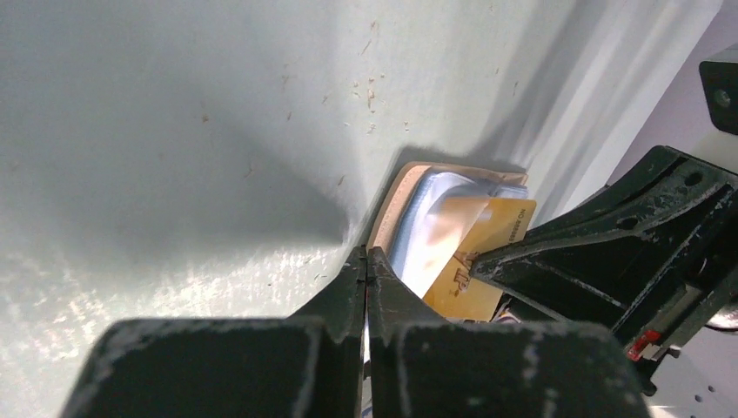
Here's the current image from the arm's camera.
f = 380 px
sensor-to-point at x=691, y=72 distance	495 millimeters
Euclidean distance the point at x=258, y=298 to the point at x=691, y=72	630 millimeters
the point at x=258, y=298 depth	130 millimeters
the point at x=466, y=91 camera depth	151 millimeters
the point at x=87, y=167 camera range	71 millimeters
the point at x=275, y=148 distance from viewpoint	100 millimeters
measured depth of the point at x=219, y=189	94 millimeters
